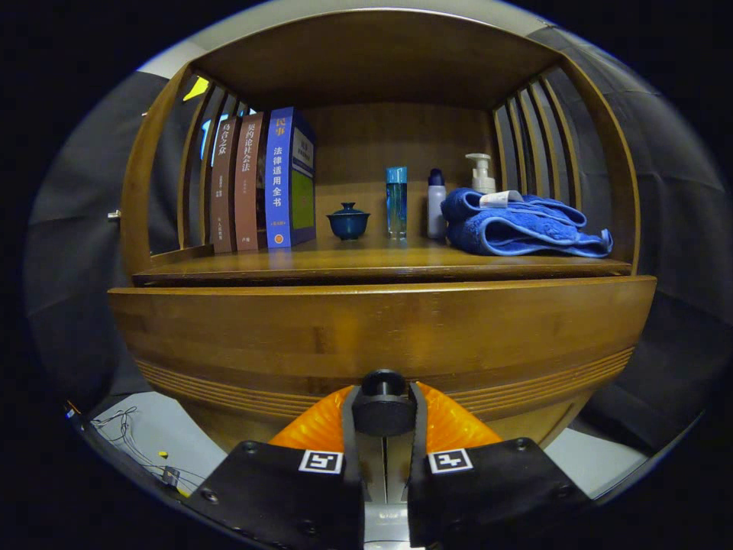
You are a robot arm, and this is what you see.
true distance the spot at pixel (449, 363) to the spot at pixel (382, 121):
0.557 m
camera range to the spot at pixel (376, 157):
0.481 m
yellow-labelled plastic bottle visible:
nope
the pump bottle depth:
0.403 m
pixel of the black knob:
(383, 406)
